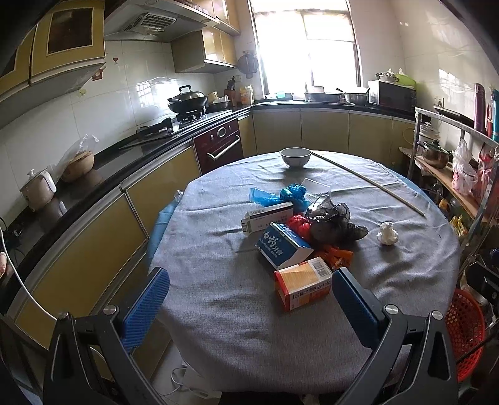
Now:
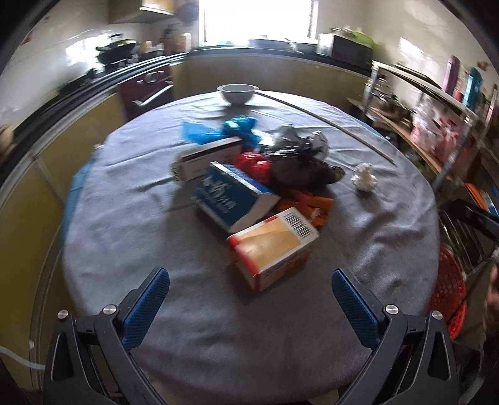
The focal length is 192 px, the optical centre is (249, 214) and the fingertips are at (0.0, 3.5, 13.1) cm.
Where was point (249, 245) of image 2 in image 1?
[285, 278]
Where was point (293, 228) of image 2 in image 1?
[316, 270]
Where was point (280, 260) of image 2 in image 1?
[303, 288]
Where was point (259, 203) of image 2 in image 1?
[298, 253]
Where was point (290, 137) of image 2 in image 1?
[326, 205]
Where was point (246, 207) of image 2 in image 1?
[289, 255]
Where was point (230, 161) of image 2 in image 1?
[284, 221]
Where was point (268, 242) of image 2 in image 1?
[298, 277]
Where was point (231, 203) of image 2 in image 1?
[279, 251]
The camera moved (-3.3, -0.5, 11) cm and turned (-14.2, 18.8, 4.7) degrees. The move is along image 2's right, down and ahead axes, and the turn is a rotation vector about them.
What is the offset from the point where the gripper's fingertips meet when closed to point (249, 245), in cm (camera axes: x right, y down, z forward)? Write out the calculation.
Same point in image 1: (285, 278)
Lens distortion: too large to triangulate
Estimated depth ~ 17.0 cm
Right of the camera = (x - centre x) * depth / focal length = (249 - 249) * 17.0 / 192 = 0.0 cm
Down from the camera = (y - centre y) * depth / focal length = (245 - 214) * 17.0 / 192 = 2.7 cm
Offset = (right, down, depth) - fingertips = (0.0, 2.7, 17.0) - (0.0, 3.5, 13.1) = (0.0, -0.8, 3.9) cm
Between the fingers? no
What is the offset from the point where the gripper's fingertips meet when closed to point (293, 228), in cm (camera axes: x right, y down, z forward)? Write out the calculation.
Same point in image 1: (316, 270)
Lens distortion: too large to triangulate
Estimated depth ~ 18.4 cm
Right of the camera = (x - centre x) * depth / focal length = (293 - 249) * 18.4 / 192 = 4.2 cm
Down from the camera = (y - centre y) * depth / focal length = (228 - 214) * 18.4 / 192 = 1.3 cm
Offset = (right, down, depth) - fingertips = (4.2, 1.3, 18.4) - (0.0, 3.5, 13.1) = (4.2, -2.2, 5.3) cm
Between the fingers? no
